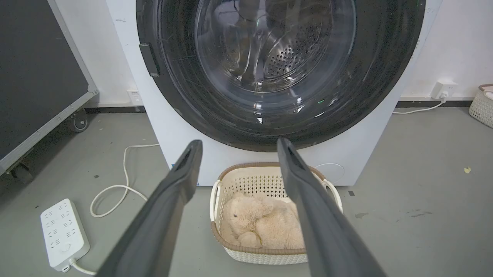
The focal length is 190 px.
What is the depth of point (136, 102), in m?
1.078
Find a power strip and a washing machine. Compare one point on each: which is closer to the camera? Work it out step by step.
Power strip: pixel (66, 239), depth: about 53.0 cm
Washing machine: pixel (259, 71), depth: about 43.9 cm
Depths: 43.9 < 53.0
Closer to the camera: washing machine
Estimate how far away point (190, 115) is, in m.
0.426
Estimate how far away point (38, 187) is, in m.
0.725
